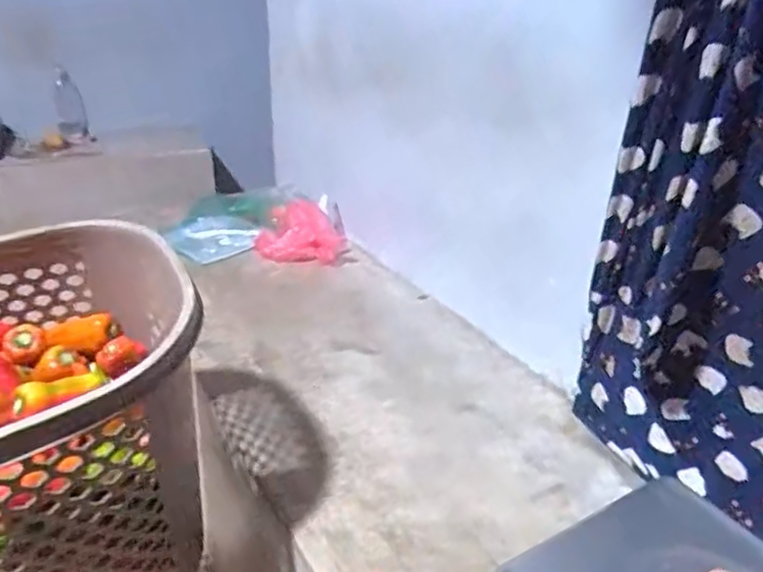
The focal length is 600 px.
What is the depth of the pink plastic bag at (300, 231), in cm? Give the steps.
Edge pixels: (254, 241), (346, 241)
Physical size ≈ 19.5 cm
Apparent size = 346 - 254 = 92 px
Distance = focal length · physical size / apparent size = 600 · 19.5 / 92 = 127.2 cm
